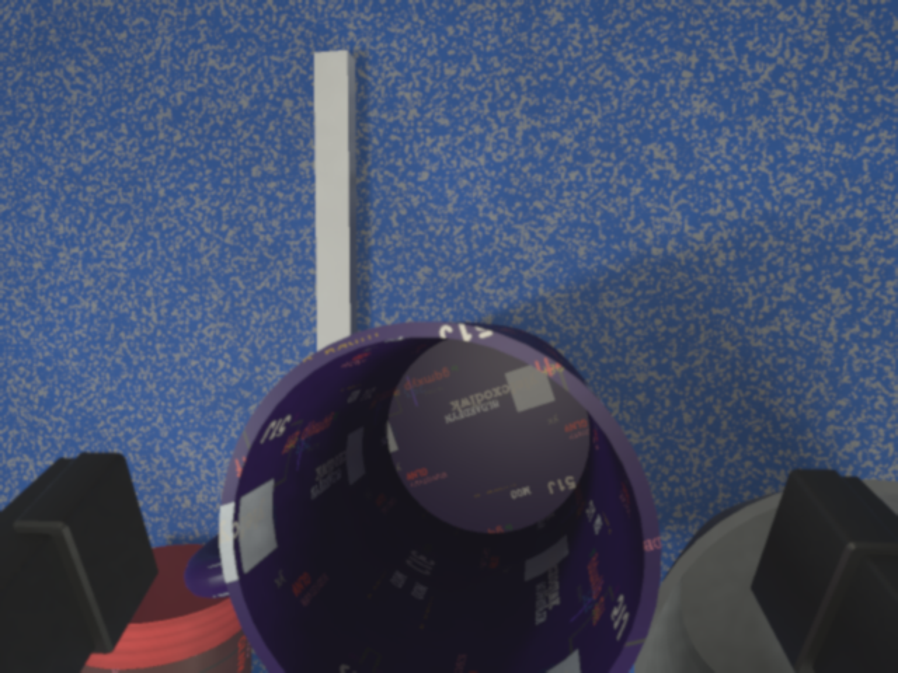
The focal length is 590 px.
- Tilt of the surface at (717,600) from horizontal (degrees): 0
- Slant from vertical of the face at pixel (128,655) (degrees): 72
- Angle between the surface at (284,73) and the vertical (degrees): 90
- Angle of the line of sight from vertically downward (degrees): 10
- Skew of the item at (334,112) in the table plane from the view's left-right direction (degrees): 90
